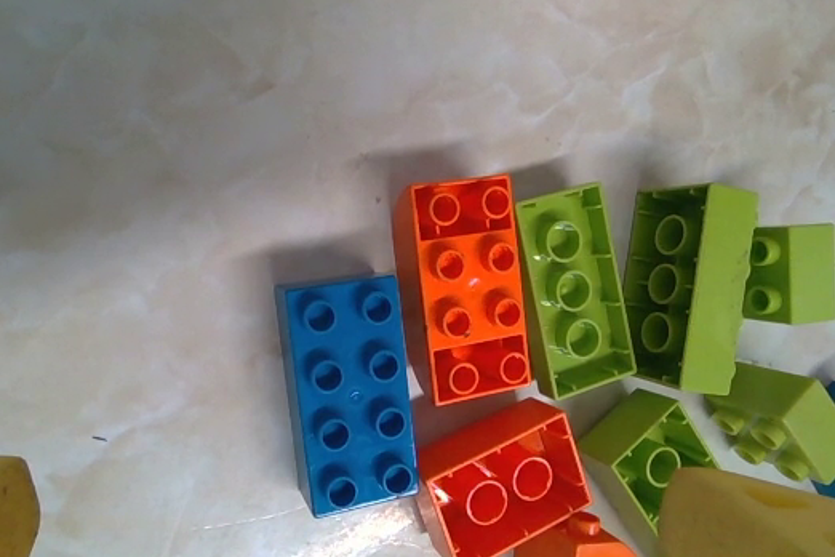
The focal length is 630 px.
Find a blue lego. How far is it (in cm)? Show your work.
Location: (343, 340)
Opposite edges: (335, 283), (363, 505)
Size in the image = √((363 - 335)² + (505 - 283)²) = 224 px
Physical size ≈ 6.2 cm
Distance = focal length × physical size / size in the image = 630 × 6.2 / 224 = 17.4 cm
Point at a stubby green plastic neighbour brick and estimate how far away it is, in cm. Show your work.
Location: (581, 340)
Opposite edges: (552, 194), (588, 388)
Size in the image = √((588 - 552)² + (388 - 194)²) = 197 px
Physical size ≈ 6.3 cm
Distance = focal length × physical size / size in the image = 630 × 6.3 / 197 = 20.1 cm
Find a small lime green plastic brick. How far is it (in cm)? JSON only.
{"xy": [779, 418], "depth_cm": 20.0}
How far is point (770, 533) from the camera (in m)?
0.07
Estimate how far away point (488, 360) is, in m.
0.18
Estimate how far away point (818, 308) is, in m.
0.20
